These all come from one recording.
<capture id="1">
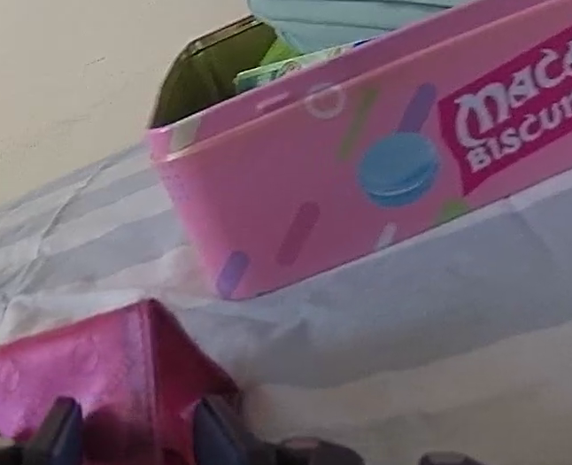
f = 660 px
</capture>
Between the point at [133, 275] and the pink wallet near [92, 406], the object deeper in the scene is the point at [133, 275].
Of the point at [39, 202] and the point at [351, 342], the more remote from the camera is the point at [39, 202].
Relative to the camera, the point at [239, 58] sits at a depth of 46.2 cm.
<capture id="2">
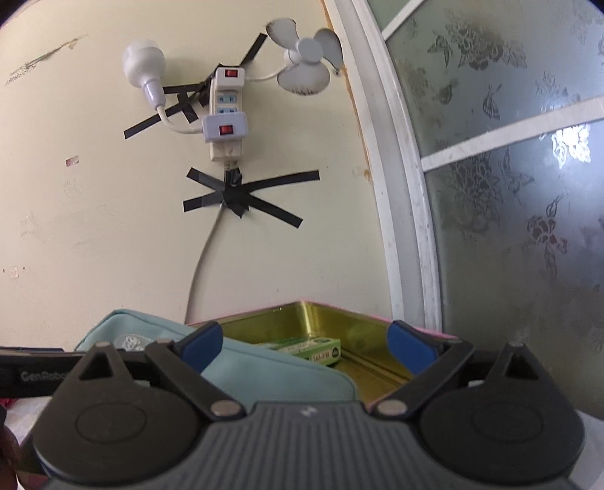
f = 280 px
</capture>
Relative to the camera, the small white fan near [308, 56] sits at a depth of 30.2 cm.
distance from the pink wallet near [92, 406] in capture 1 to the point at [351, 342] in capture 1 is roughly 8.8 cm
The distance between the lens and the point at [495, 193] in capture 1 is 23.4 cm.
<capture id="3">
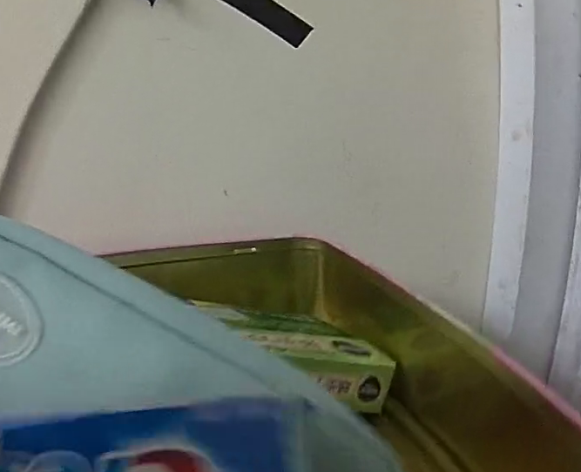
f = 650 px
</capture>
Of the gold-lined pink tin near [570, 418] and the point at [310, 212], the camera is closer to the gold-lined pink tin near [570, 418].
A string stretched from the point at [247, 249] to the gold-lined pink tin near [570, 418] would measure 22.9 cm.
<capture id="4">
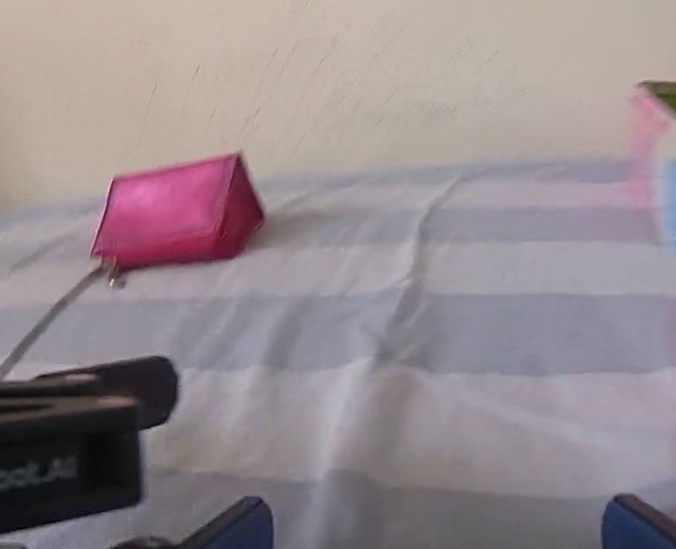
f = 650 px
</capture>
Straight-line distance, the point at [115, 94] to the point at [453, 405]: 48.8 cm.
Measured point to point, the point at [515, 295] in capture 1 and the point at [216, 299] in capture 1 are 11.6 cm apart.
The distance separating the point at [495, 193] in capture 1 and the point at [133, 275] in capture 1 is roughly 16.9 cm.
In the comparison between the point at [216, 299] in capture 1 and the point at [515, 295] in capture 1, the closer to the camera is the point at [515, 295] in capture 1.
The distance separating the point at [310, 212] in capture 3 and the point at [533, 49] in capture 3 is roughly 19.7 cm.
